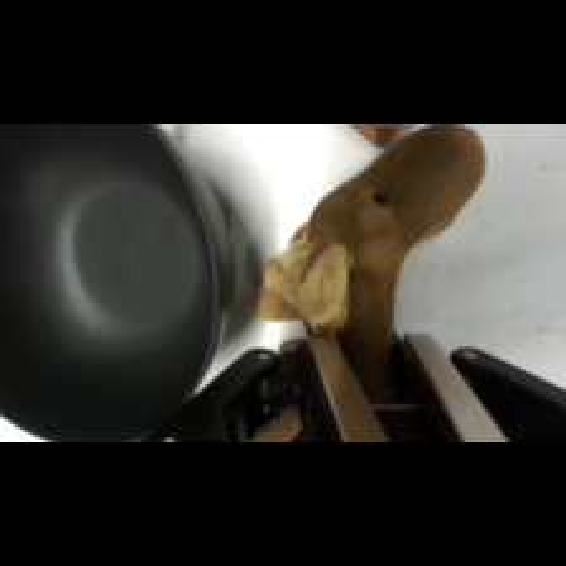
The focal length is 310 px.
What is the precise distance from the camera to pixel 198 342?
0.572ft

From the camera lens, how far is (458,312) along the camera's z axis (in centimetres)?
15.3

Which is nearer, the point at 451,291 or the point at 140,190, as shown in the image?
the point at 451,291

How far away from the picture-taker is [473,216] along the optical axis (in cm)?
14.3

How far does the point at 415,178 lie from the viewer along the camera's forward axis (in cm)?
11.1

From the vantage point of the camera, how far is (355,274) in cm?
11.3

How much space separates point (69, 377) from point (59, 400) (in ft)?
0.04

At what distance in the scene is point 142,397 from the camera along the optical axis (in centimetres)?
17.0

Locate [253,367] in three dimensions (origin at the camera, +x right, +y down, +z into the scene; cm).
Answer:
(-1.0, 2.7, 10.2)

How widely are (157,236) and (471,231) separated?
0.541 ft

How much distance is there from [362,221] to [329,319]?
39 millimetres

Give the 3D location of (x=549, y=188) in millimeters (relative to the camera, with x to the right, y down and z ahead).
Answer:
(116, -43, 133)

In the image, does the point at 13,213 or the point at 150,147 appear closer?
the point at 150,147

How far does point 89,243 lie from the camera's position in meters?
0.19

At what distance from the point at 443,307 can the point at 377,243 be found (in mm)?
68

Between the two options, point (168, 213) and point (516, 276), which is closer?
point (516, 276)

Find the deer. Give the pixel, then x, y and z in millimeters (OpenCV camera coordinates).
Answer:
(380,233), at (35, -20, 112)

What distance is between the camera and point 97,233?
0.19 metres
